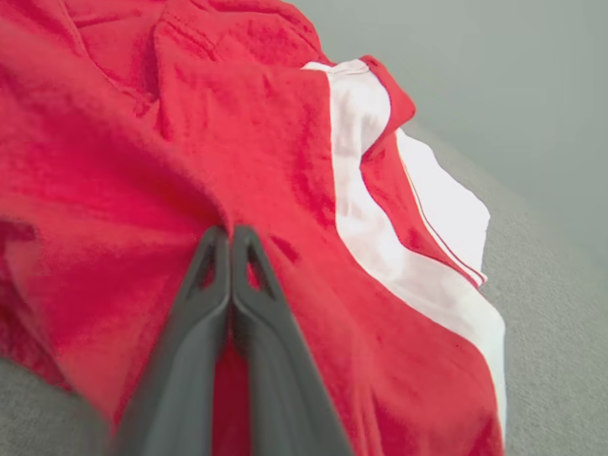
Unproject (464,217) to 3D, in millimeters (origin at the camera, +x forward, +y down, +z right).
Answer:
(314, -8, 109)

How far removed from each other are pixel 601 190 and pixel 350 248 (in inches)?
30.33

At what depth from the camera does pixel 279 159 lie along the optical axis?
189mm

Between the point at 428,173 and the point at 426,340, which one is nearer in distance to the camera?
the point at 426,340

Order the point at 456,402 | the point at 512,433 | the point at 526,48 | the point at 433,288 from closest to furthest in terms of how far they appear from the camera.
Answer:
the point at 456,402, the point at 433,288, the point at 512,433, the point at 526,48

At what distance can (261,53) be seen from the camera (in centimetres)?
22.3

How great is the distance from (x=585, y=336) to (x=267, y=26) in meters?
0.330

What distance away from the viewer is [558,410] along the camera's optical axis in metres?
0.278

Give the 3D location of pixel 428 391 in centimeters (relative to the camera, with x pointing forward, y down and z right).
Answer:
(14.4, 5.3, 3.9)

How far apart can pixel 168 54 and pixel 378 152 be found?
12.3cm

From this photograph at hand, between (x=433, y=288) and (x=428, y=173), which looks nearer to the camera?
(x=433, y=288)

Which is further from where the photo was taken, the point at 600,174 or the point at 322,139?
the point at 600,174

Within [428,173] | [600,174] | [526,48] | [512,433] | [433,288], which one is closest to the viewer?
[433,288]

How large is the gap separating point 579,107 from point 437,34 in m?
0.247

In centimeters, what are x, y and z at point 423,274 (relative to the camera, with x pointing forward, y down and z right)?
(19.8, 2.0, 5.2)

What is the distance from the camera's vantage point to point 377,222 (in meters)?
0.213

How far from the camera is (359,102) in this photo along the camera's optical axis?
8.12 inches

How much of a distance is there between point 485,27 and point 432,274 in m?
0.544

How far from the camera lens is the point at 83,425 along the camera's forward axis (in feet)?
0.358

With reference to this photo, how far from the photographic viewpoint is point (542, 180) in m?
0.797

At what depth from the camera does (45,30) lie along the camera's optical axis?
153 mm

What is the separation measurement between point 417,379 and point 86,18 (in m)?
0.208

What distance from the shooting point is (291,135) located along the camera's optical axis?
0.634 ft
